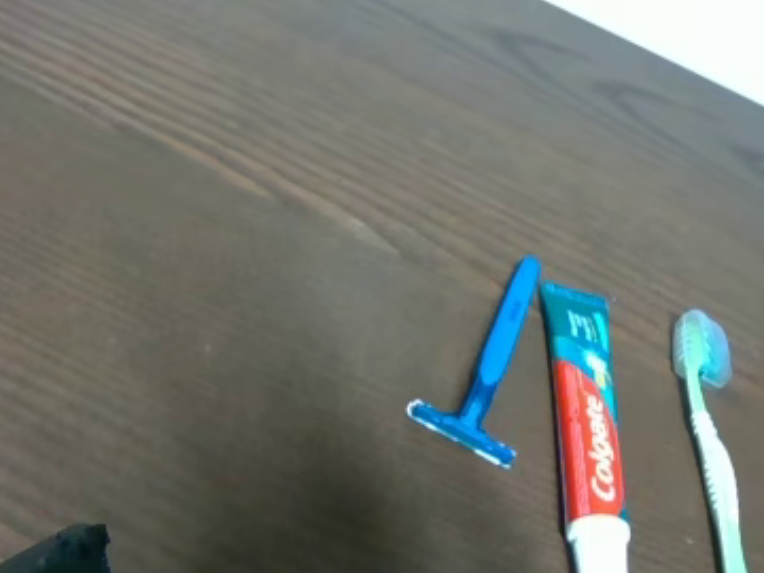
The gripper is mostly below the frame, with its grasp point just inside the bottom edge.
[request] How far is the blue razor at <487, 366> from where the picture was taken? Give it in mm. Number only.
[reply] 285
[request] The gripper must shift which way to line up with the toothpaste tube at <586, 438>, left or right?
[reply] right
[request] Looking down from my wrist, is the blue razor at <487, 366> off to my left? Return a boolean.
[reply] False
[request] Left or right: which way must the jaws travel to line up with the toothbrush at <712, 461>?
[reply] right
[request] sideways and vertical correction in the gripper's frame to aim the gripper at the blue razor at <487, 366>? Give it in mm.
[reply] right: 25; down: 72
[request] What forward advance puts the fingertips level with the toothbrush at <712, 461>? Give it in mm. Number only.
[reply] 167
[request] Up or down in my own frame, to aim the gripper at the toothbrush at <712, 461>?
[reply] down
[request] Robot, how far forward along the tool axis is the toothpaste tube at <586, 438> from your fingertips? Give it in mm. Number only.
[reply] 148
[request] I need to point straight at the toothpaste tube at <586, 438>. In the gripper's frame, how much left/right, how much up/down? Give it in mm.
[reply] right: 62; down: 87
